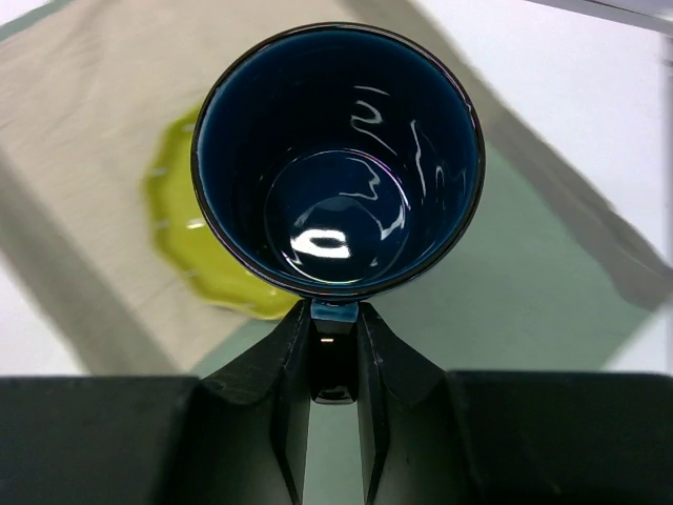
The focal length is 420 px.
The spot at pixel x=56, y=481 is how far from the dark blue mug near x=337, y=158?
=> Best guess: 14.9 centimetres.
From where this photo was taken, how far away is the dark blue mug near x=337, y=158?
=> 16.7 centimetres or so.
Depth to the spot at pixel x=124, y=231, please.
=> The camera is 31.8 centimetres from the spot at pixel x=124, y=231.
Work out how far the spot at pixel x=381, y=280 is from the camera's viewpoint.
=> That's 11.2 centimetres.
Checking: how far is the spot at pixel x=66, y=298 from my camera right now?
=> Somewhere near 30.2 centimetres.
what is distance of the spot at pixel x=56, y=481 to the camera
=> Approximately 2.9 centimetres.
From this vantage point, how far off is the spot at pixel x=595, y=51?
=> Estimated at 41.4 centimetres.
